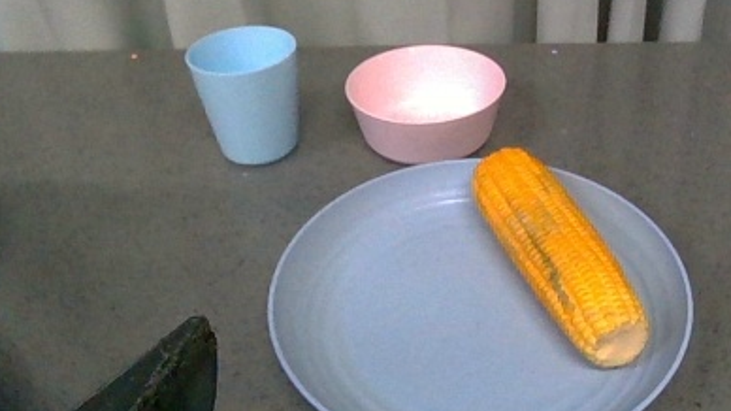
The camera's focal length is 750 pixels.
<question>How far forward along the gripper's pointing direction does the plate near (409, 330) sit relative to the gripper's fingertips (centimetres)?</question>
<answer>About 23.4 centimetres.</answer>
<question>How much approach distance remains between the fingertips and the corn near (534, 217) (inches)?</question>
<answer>That'd be 10.8 inches.</answer>
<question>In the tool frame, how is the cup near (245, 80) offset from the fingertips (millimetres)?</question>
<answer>In the gripper's frame, the offset from the fingertips to the cup near (245, 80) is 154 millimetres to the left, 132 millimetres down and 386 millimetres forward.</answer>
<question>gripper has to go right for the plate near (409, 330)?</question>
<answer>no</answer>
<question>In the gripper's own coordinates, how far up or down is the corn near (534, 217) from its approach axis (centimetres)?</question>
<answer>The up/down move of the end effector in its own frame that lines it up with the corn near (534, 217) is 16.6 centimetres down.</answer>
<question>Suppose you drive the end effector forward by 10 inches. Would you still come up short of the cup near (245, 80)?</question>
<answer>yes</answer>
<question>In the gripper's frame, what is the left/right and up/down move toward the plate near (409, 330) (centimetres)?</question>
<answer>Go 3.7 centimetres to the left and 21.4 centimetres down.</answer>
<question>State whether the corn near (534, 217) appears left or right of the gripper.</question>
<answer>Right, I think.</answer>
